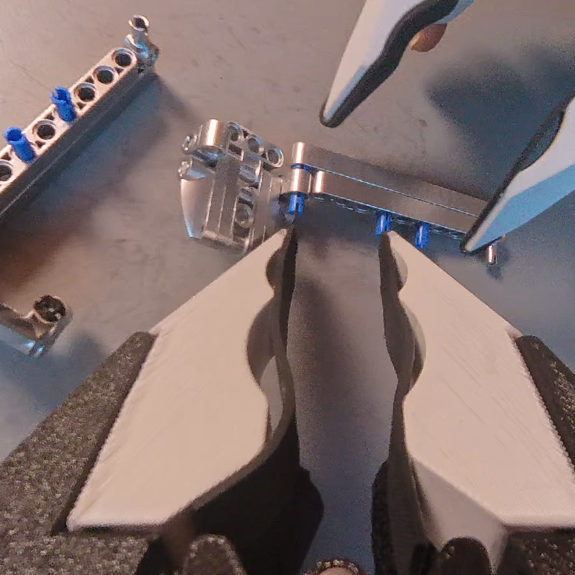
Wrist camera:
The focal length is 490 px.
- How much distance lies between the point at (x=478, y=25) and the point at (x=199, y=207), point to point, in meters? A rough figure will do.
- 0.16 meters
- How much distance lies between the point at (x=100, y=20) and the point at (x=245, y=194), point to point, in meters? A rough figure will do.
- 0.08 meters
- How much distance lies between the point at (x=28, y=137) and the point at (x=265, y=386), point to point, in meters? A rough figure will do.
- 0.10 meters
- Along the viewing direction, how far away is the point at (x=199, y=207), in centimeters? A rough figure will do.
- 14 centimeters
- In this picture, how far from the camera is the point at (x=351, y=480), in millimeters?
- 155 millimeters
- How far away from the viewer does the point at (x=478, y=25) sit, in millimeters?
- 210 millimeters
